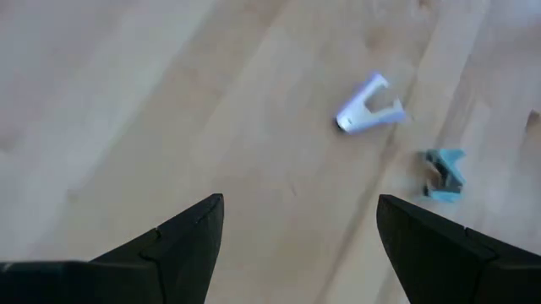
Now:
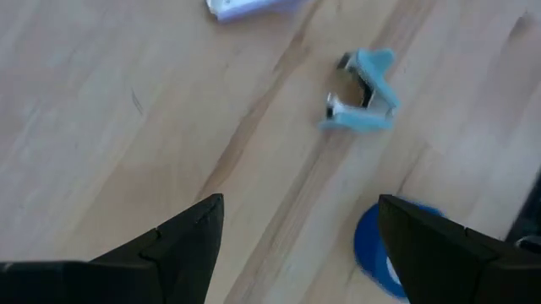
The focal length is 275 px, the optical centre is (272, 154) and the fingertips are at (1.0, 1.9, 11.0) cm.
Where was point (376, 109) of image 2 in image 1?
[452, 186]
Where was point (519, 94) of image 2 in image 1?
out of view
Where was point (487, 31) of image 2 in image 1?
[510, 124]
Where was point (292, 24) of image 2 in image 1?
[385, 131]
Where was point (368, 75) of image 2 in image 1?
[445, 164]
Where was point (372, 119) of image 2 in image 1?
[452, 194]
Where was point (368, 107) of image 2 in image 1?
[446, 185]
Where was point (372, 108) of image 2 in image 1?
[450, 186]
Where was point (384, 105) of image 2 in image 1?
[455, 183]
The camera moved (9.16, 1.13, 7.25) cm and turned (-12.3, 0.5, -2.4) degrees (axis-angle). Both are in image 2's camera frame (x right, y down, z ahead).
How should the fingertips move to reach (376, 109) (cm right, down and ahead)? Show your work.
Same point in image 1: (452, 186)
Lens distortion: small
Corrected for the turn = (452, 186) rotated by (12.3, -0.5, 2.4) degrees = (448, 134)
Shift in x = 448 - 376 = 72 px
Pixels from centre = 448 - 272 = 176 px
Depth = (focal length * move right - pixels from centre * move ahead) / shift = (275 * 9.16 - 176 * 7.25) / 72 = (2519 - 1276) / 72 = 1243 / 72 = 17.3 cm
Right of the camera = (x - centre x) * depth / focal length = (376 - 272) * 17.3 / 275 = 6.5 cm
Down from the camera = (y - centre y) * depth / focal length = (109 - 154) * 17.3 / 275 = -2.8 cm
Offset = (right, down, depth) - fingertips = (6.5, -2.8, 17.3) - (1.0, 1.9, 11.0) = (5.5, -4.7, 6.3) cm
Would closing now pinch that exact spot? no
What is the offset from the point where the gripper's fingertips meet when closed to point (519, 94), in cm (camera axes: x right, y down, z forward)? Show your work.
Same point in image 1: out of view, so can't triangulate
Depth ≈ 22.1 cm
Right of the camera ≈ 20.1 cm
Down from the camera ≈ -5.0 cm
Offset = (right, down, depth) - fingertips = (20.1, -5.0, 22.1) - (1.0, 1.9, 11.0) = (19.1, -6.9, 11.1) cm
Would closing now pinch that exact spot? no
